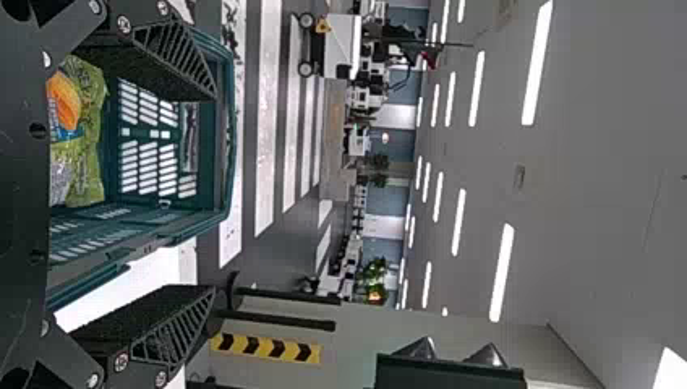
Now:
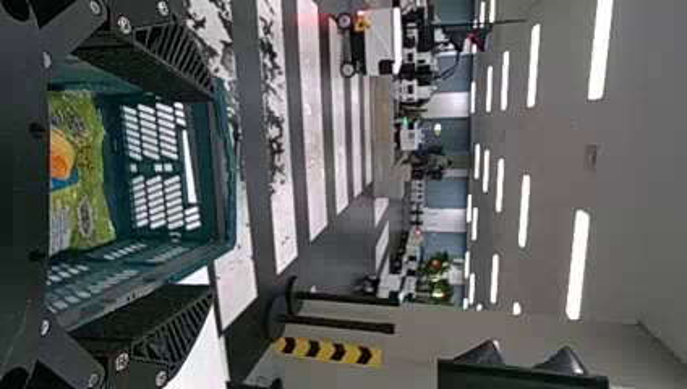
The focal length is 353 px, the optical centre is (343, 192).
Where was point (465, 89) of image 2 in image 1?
[413, 103]
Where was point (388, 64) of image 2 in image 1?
[345, 69]
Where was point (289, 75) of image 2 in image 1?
[248, 66]
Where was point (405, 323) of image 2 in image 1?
[345, 321]
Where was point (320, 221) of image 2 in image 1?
[266, 217]
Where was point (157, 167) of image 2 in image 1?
[154, 133]
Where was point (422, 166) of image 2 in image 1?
[366, 172]
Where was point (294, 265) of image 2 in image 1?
[236, 259]
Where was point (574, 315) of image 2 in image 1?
[495, 317]
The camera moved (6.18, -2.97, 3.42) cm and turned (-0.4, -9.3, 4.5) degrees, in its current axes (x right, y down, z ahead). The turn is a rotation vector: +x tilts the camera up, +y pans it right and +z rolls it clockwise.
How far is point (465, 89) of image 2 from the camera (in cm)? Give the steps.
Same point in image 1: (413, 103)
Lens distortion: small
Without the rotation = (413, 103) rotated by (0.4, 9.3, -4.5) degrees = (467, 88)
Disparity in x = 467 - 465 = 2 px, too small to triangulate
Depth ≈ 1290.1 cm
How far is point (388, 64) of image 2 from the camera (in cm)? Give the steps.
Same point in image 1: (345, 69)
Lens distortion: small
Without the rotation = (345, 69) rotated by (0.4, 9.3, -4.5) degrees = (393, 63)
Disparity in x = 393 - 388 = 5 px, too small to triangulate
Depth ≈ 411.0 cm
